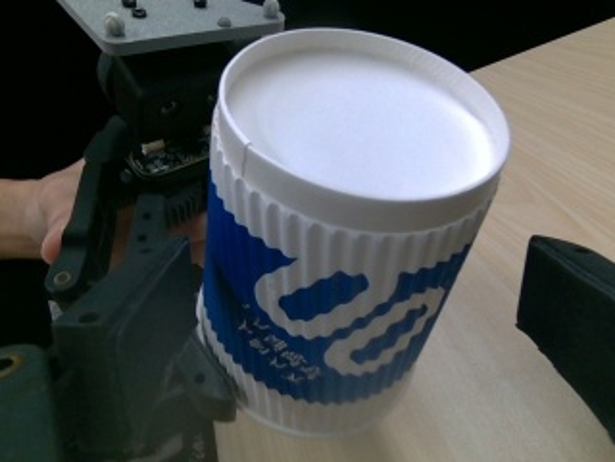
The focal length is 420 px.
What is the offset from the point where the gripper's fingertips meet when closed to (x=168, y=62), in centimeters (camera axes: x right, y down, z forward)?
(-5.9, -6.4, 3.1)

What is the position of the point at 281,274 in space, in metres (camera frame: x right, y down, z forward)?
(-0.004, 0.007, 0.069)

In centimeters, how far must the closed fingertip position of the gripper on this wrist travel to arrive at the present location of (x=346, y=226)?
5.4

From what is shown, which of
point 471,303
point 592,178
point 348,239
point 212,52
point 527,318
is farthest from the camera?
point 592,178

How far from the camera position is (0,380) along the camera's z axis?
0.225 ft

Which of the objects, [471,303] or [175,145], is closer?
[175,145]

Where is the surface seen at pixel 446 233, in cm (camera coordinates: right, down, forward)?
(2.1, 0.0, 6.3)

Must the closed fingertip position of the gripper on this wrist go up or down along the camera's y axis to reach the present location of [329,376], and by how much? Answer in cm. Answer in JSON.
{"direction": "down", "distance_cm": 2.3}

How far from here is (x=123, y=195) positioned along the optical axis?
163mm

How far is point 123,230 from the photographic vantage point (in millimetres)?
166

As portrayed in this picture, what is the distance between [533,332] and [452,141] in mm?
67

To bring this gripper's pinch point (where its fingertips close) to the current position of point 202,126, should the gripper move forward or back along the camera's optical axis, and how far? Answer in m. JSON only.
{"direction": "forward", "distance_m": 0.063}

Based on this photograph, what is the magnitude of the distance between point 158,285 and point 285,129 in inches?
1.86

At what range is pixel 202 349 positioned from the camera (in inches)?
4.09

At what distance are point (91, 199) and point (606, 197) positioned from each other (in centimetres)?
31.4

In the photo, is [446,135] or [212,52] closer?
[446,135]

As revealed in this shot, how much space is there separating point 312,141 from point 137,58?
9.6 cm

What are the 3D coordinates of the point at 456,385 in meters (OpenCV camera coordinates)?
(0.076, 0.079, 0.211)

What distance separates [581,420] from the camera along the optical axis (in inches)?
7.18

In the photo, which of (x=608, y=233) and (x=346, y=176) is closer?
(x=346, y=176)

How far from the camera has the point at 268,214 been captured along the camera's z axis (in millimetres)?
64

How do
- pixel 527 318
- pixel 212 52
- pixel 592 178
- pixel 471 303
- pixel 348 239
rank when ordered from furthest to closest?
pixel 592 178 → pixel 471 303 → pixel 212 52 → pixel 527 318 → pixel 348 239

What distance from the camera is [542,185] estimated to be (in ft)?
1.01

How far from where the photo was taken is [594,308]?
87 mm

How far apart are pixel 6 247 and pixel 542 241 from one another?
32.2 centimetres

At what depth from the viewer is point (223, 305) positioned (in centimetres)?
9.0
